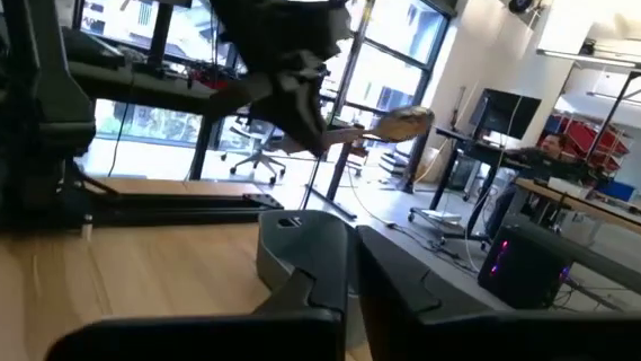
more distant: the point at (249, 191) or the point at (638, 8) = the point at (638, 8)
the point at (418, 191) distance to camera = 4.81 m
the point at (488, 269) distance from lens = 2.76 m
sensor-to-point at (123, 21) distance = 2.83 m
